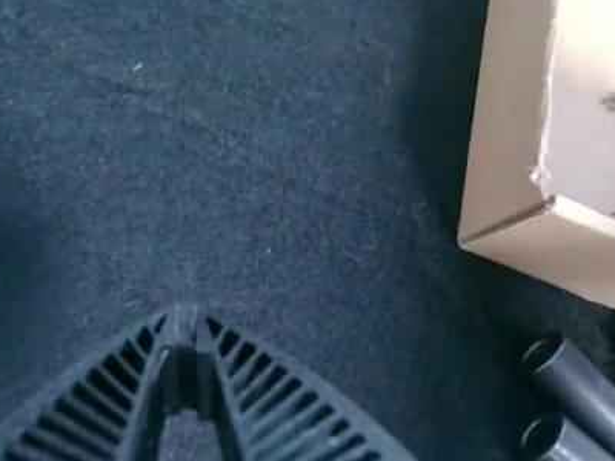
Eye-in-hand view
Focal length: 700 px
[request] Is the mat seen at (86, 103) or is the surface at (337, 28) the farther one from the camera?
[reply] My answer is the surface at (337, 28).
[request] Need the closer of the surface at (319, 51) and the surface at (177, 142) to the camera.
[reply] I'd say the surface at (177, 142).
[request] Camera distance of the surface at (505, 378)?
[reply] Somewhere near 21.1 cm.
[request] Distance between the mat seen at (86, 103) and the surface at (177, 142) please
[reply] roughly 2.7 cm
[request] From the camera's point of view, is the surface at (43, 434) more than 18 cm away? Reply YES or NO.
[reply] NO
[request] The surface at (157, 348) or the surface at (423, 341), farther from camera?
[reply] The surface at (423, 341), I'd say.
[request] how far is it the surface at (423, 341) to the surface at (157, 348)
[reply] Around 10.6 cm, point to point.
